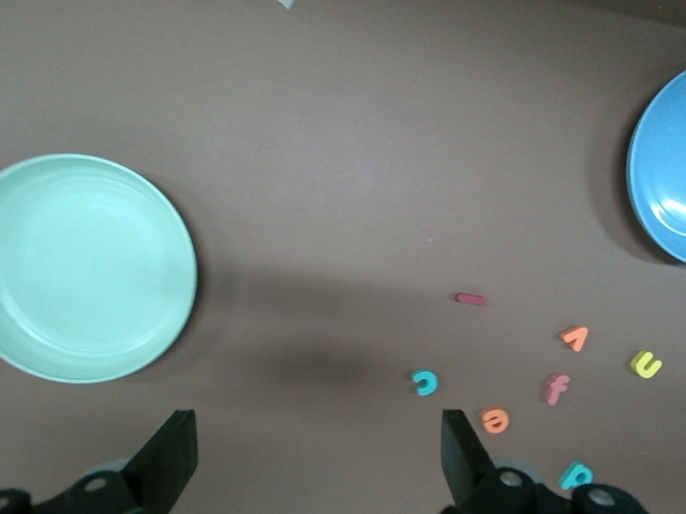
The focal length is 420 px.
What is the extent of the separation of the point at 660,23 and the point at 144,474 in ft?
1.748

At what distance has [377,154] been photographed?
0.387m

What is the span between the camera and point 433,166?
39.2 centimetres

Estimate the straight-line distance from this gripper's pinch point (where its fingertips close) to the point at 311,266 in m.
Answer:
0.238

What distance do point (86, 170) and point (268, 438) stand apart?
29.8 cm

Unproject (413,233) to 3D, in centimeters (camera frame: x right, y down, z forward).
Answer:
(6.4, -2.7, 39.7)

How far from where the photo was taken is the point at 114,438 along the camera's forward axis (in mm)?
396

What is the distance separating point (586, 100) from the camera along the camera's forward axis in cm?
39.5

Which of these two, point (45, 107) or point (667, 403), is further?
point (667, 403)

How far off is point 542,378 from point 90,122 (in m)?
0.497

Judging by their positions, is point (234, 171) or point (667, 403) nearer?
point (234, 171)

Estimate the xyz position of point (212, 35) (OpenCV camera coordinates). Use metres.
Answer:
(-0.119, -0.201, 0.366)

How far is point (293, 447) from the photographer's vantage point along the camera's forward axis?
411 millimetres

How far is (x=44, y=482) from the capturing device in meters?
0.396

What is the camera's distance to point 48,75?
1.182 feet

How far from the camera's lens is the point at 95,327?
378mm

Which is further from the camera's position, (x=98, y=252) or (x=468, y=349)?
(x=468, y=349)

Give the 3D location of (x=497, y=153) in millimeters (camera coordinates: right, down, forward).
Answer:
(145, -103, 395)

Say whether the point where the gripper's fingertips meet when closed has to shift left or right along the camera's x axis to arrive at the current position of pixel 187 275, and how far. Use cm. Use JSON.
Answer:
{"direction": "left", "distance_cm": 13.2}

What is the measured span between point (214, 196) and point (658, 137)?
422mm

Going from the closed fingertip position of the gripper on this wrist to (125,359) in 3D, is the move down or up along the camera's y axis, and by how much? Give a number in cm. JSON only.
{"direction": "down", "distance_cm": 2.6}

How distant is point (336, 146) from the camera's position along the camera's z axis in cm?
38.4

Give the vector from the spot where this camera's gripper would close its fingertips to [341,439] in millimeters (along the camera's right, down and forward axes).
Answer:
(5, 116, 249)

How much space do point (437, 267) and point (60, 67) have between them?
0.383 metres

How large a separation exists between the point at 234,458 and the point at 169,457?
31.5 cm
